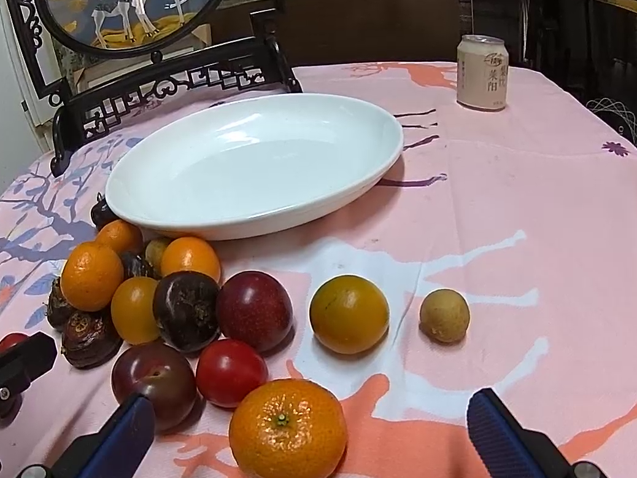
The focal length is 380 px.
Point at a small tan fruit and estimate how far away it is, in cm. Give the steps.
Pixel: (445, 316)
Edges: (445, 289), (445, 343)
Size in pixels = 343 - 289 = 54 px
Real size ~ 2.6 cm
Distance = focal length * real size / size in pixels = 380 * 2.6 / 54 = 18.3 cm
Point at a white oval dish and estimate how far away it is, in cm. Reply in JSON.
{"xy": [268, 163], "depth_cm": 32.3}
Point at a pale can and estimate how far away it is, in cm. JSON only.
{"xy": [483, 58], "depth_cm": 34.2}
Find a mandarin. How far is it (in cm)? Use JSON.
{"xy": [288, 435], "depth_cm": 12.3}
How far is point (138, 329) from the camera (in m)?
0.186
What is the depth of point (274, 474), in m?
0.120
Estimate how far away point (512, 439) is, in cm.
8.1
